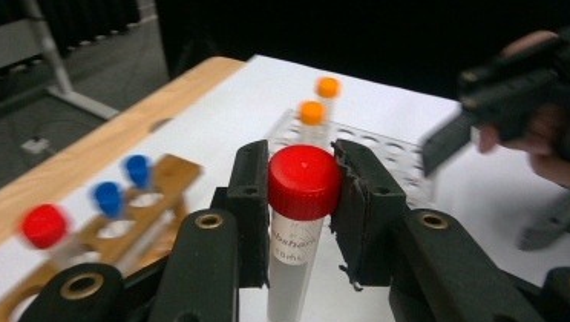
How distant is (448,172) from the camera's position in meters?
0.40

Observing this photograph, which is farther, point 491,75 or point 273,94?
point 273,94

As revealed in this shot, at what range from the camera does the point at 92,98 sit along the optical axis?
160.4 centimetres

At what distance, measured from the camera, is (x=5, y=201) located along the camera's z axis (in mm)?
352

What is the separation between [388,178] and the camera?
0.267ft

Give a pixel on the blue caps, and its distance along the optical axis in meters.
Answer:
[108,200], 0.182 meters

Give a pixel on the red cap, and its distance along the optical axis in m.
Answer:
(43,224), 0.154 m

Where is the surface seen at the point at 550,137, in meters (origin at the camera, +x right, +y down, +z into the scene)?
(0.176, -0.016, 0.228)

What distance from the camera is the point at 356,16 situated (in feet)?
3.42

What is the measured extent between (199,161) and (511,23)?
866 millimetres

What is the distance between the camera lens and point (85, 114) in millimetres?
1495

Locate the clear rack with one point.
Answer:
[382, 147]

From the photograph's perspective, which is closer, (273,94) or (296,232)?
(296,232)

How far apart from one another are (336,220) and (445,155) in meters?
0.13

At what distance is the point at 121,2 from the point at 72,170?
7.229ft

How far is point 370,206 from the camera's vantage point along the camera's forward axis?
0.07m

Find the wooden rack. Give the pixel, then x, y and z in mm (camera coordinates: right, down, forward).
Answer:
[121, 220], at (-105, 38, 208)

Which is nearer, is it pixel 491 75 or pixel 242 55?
pixel 491 75

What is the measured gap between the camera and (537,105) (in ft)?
0.66

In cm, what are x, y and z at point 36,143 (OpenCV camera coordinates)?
(-101.2, -7.1, 128.9)

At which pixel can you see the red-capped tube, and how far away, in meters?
(299, 226), 0.092 meters

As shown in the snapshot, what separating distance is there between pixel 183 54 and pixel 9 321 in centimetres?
145.3
